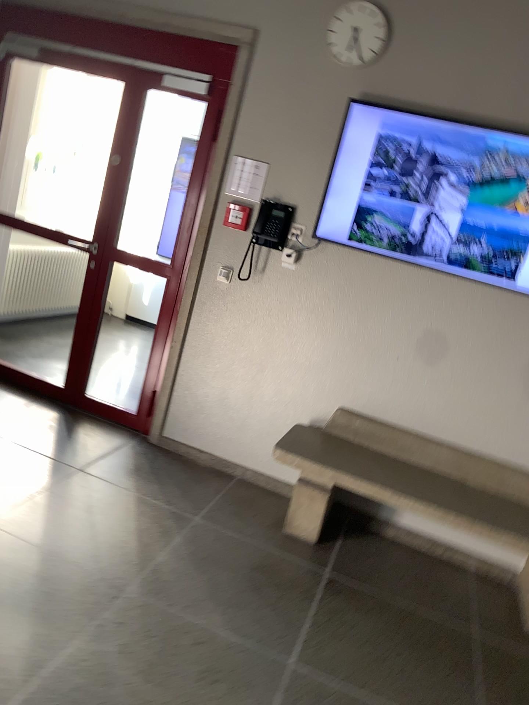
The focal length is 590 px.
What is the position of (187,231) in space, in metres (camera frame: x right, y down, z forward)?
(-0.46, -0.70, 3.46)

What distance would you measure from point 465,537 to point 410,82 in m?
2.25

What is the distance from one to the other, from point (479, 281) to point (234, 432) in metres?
1.62

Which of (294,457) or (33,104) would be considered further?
(33,104)

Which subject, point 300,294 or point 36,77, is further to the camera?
point 36,77

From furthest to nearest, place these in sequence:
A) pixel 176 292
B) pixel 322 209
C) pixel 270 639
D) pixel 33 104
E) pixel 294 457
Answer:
pixel 33 104 > pixel 176 292 > pixel 322 209 > pixel 294 457 > pixel 270 639

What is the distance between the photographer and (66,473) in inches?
120

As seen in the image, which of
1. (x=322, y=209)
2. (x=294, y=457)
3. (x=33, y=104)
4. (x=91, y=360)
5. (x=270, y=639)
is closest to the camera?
(x=270, y=639)

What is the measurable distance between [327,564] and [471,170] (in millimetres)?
2064

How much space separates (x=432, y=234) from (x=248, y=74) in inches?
53.0

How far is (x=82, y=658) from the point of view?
193cm

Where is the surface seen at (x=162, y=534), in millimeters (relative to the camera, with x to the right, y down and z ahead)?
(-478, 853, 2734)

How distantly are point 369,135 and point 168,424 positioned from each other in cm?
203

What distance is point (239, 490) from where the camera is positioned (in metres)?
3.40

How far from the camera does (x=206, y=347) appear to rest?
353 centimetres

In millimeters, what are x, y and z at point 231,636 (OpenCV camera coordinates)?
(-128, 1070, 2207)

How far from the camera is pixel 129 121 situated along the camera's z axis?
3.53 meters

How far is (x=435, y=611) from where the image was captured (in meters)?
2.72

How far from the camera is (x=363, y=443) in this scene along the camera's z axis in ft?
10.7

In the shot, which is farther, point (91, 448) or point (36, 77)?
point (36, 77)

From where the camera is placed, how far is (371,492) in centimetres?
279

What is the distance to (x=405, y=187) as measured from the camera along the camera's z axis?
119 inches

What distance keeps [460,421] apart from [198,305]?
162 cm
